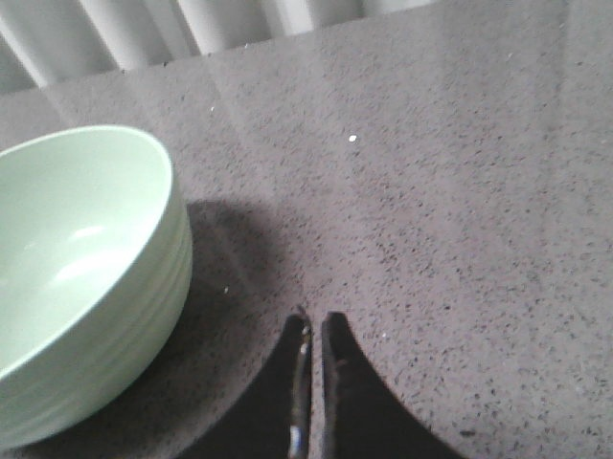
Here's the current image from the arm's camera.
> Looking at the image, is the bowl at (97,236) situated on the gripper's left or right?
left
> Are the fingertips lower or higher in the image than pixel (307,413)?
higher
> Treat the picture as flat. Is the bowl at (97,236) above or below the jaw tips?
above
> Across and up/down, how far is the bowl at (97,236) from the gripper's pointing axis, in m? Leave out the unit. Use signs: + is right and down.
(-0.146, 0.055)
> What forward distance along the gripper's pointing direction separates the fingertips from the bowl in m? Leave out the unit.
0.206
